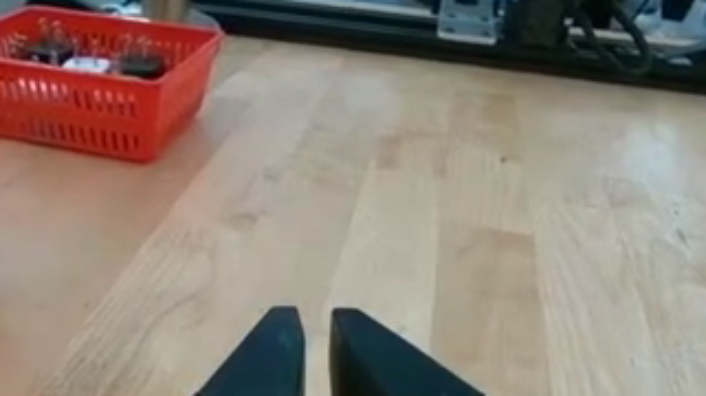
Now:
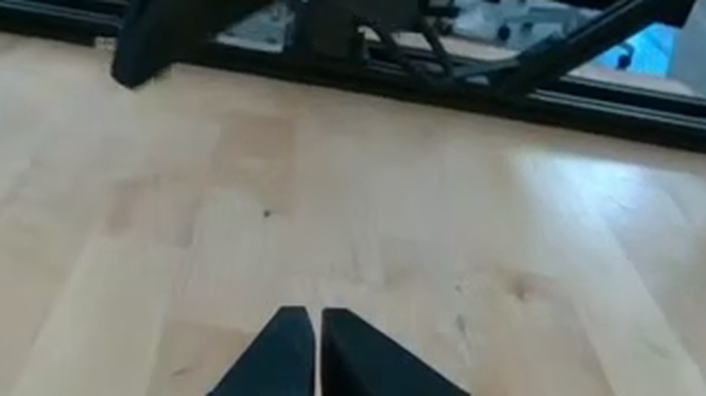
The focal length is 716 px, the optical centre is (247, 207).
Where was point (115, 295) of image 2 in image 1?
[397, 205]
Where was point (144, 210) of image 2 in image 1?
[403, 155]
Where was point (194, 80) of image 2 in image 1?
[423, 69]
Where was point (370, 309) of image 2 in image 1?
[600, 222]
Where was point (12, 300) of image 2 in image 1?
[324, 205]
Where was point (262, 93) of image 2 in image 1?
[480, 77]
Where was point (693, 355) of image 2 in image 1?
out of view
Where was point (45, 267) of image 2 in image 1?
[341, 187]
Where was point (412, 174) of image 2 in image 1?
[624, 135]
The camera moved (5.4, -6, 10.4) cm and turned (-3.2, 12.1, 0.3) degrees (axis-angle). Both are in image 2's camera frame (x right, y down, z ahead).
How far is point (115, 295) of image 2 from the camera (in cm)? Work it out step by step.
Match in image 1: (397, 205)
Lens distortion: small
With the camera's turn undone = (397, 205) rotated by (3.2, -12.1, -0.3) degrees = (244, 165)
Disparity in y = 165 - 295 = -130 px
Pixels from centre = 165 - 207 = -42 px
Depth = (focal length × move down - pixels from centre × move ahead) / disparity = (716 × (-6) - (-42) × 10.4) / (-130) = (-4296 - (-436.8)) / (-130) = -3859.2 / (-130) = 29.7 cm
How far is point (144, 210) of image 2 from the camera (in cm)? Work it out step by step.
Match in image 1: (403, 155)
Lens distortion: small
With the camera's turn undone = (403, 155) rotated by (3.2, -12.1, -0.3) degrees = (249, 116)
Disparity in x = 249 - 144 = 105 px
Pixels from centre = 249 - 247 = 2 px
Depth = (focal length × move right - pixels from centre × move ahead) / disparity = (716 × 5.4 - 2 × 10.4) / 105 = (3866.4 - 20.8) / 105 = 3845.6 / 105 = 36.6 cm
